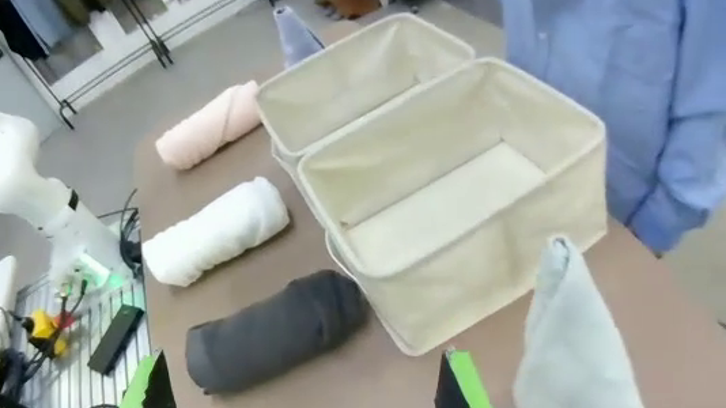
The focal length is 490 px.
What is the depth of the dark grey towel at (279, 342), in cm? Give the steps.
True size ≈ 8.0 cm
Opposite edges: (261, 302), (291, 367)
Size in the image = √((291 − 261)² + (367 − 302)²) = 72 px
Depth = focal length × true size ÷ size in the image = 490 × 8.0 ÷ 72 = 54.4 cm
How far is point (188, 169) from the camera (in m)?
0.937
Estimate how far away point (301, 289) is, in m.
0.535
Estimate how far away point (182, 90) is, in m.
3.571
